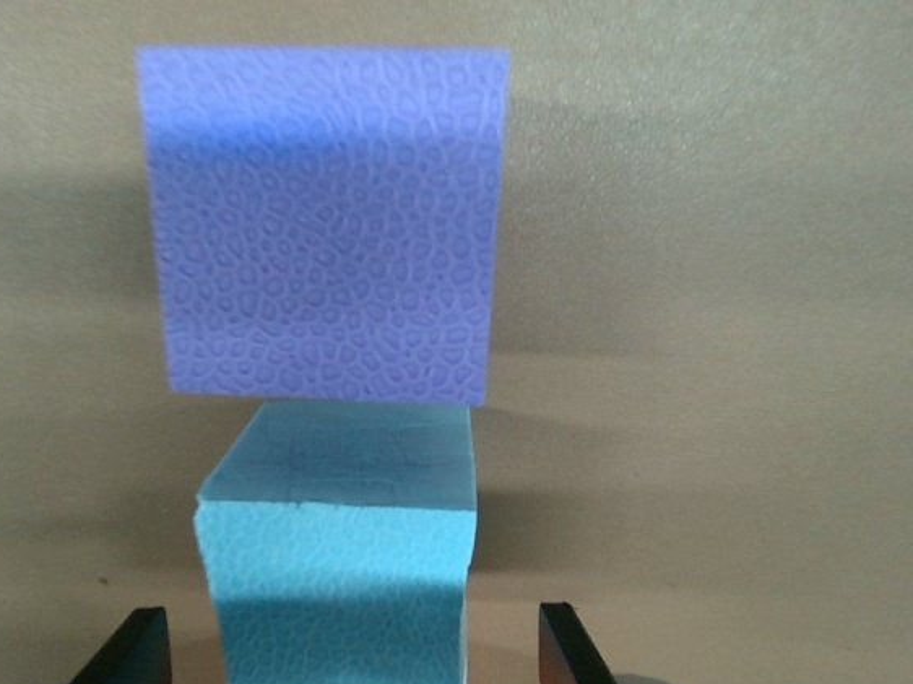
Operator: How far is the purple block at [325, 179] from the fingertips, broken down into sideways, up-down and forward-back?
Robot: left by 0.2 centimeters, up by 10.1 centimeters, back by 4.8 centimeters
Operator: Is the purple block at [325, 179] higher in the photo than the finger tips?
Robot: yes
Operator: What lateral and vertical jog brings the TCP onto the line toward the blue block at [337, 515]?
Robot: left by 0.1 centimeters, up by 4.1 centimeters
